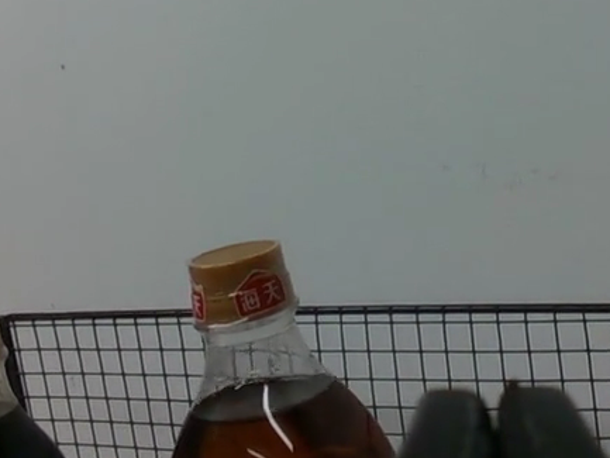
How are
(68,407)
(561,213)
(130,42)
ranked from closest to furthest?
(561,213) → (130,42) → (68,407)

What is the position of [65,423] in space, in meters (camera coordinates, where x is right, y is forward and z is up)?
(-0.149, 0.839, -0.122)

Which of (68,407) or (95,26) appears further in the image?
(68,407)

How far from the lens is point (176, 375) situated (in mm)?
787

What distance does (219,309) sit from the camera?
0.44 m

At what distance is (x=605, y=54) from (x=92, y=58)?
0.30m

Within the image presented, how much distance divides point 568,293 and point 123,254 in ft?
0.89

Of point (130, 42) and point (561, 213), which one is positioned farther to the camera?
point (130, 42)

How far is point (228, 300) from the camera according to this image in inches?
17.15

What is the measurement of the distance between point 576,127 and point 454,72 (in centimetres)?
6.9

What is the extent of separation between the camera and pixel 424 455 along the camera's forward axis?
0.327 feet

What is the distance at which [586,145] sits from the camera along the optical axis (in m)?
0.62

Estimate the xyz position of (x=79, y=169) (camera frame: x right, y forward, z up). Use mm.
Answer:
(-131, 770, 35)

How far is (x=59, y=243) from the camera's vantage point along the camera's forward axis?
79.5 cm

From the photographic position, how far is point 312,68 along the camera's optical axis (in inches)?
26.71

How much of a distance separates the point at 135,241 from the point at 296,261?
106 millimetres

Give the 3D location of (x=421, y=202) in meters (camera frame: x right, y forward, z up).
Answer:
(0.061, 0.672, 0.014)

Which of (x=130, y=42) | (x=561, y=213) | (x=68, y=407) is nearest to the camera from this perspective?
(x=561, y=213)

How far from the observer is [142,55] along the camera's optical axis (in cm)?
72.6

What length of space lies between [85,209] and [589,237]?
12.10 inches

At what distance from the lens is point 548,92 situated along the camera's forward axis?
621 millimetres

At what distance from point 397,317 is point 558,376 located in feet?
0.30
